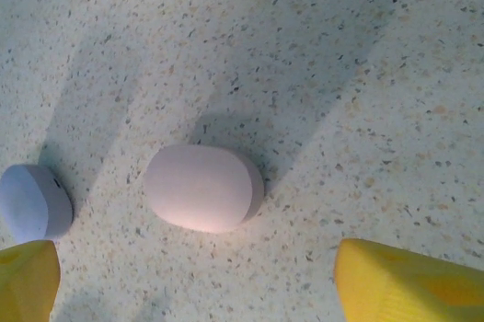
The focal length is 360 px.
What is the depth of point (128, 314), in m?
0.21
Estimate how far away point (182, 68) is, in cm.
21.3
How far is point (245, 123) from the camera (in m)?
0.19
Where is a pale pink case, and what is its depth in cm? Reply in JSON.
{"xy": [202, 189], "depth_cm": 16.9}
